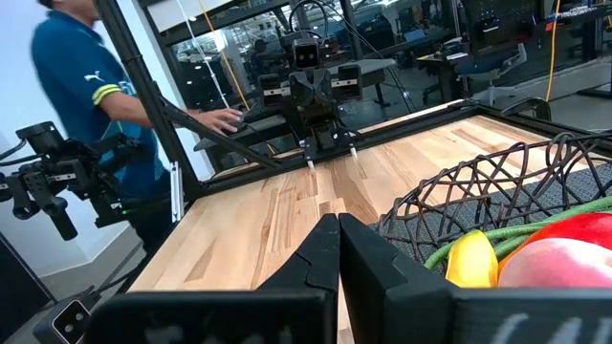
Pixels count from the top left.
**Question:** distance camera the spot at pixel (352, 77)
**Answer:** ~596 mm

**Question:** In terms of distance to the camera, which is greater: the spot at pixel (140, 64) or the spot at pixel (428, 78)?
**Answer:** the spot at pixel (428, 78)

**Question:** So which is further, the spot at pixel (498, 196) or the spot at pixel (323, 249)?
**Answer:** the spot at pixel (498, 196)

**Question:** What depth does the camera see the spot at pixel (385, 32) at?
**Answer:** ~3451 mm

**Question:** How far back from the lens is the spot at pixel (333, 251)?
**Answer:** ~74 mm

